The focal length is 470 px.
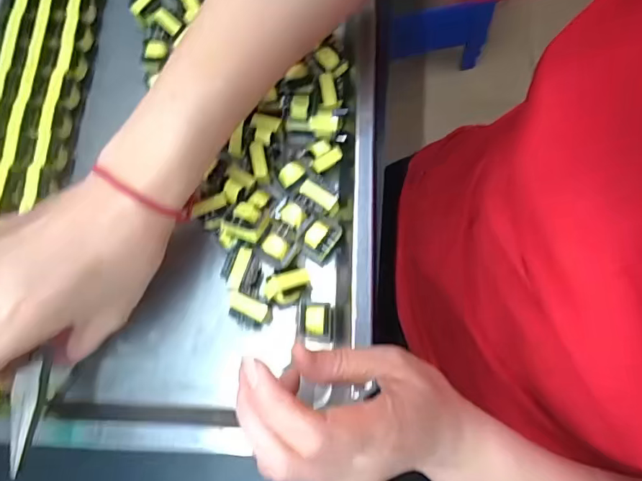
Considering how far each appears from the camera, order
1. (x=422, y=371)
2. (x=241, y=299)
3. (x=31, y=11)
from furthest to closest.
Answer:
1. (x=31, y=11)
2. (x=241, y=299)
3. (x=422, y=371)

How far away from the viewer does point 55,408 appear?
28.1 centimetres

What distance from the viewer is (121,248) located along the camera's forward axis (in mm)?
241

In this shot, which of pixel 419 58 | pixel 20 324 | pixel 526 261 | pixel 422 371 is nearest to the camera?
pixel 20 324

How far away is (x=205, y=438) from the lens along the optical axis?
0.26 metres

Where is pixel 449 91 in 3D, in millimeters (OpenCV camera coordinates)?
(316, -365, 1159)

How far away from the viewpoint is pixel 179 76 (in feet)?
0.81

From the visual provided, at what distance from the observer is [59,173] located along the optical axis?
323mm

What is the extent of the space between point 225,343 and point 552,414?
0.23m

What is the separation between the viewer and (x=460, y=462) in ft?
0.87

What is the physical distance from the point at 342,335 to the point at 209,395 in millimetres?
90

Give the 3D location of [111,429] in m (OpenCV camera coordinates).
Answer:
(-0.117, 0.106, 0.265)

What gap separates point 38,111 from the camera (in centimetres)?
32.9

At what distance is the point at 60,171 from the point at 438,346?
319 millimetres

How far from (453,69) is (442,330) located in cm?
89.8

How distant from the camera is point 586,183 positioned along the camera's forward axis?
25.7 cm

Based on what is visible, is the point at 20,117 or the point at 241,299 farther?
the point at 20,117

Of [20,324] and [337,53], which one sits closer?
[20,324]

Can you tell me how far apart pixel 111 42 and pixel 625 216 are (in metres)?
0.39

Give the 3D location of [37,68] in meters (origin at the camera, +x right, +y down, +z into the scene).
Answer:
(-0.204, -0.124, 0.339)

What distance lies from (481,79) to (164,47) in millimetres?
967

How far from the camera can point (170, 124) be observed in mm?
250

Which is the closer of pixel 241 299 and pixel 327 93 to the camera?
pixel 241 299
